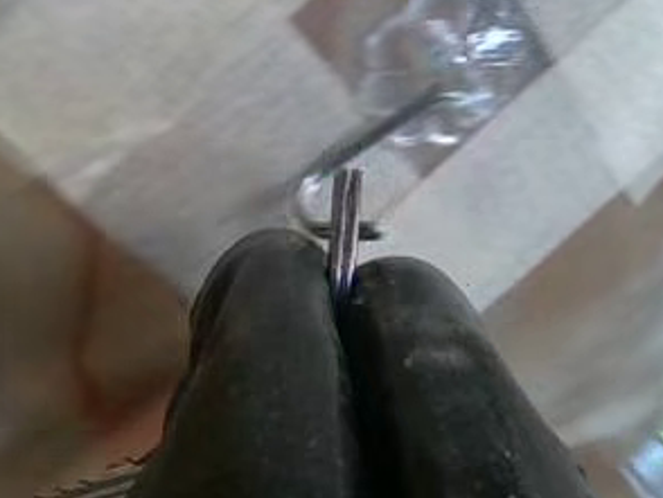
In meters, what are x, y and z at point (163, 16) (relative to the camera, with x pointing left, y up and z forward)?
(0.019, 0.025, 0.099)

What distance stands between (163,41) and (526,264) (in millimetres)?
74

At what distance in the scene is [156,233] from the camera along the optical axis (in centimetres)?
11.4

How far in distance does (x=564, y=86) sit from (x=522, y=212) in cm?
2.1

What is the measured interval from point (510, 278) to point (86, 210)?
0.071 meters

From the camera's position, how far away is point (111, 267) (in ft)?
0.376

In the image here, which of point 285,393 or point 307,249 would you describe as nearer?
point 285,393

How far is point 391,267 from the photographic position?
0.099 m

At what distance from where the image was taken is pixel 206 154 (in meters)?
0.111

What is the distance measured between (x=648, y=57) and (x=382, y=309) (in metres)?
0.069

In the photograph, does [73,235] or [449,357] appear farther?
[73,235]

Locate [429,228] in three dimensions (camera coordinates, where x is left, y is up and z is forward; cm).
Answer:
(-1.4, 0.3, 13.5)

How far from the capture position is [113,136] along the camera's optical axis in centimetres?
10.4

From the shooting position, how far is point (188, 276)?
12.0 centimetres

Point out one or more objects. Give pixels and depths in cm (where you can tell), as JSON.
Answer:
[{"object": "key ring", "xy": [341, 230]}, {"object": "hook", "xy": [398, 125], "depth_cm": 12.1}]

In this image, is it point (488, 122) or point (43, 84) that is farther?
point (488, 122)

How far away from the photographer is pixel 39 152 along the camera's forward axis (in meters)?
0.101

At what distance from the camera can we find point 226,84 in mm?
107
